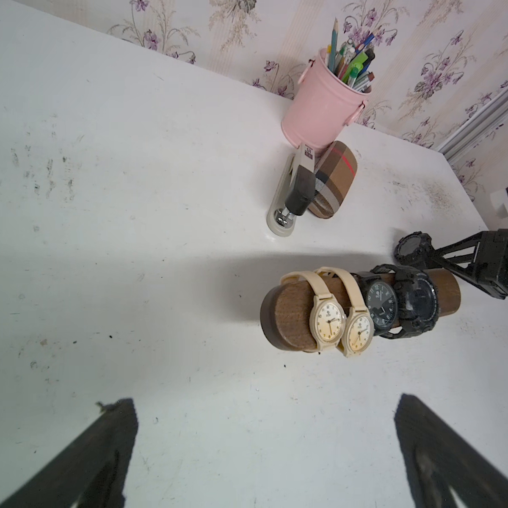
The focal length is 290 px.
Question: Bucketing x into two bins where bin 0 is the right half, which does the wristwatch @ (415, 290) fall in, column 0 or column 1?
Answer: Column 0.

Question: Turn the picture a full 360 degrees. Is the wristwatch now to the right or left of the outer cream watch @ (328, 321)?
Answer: Right.

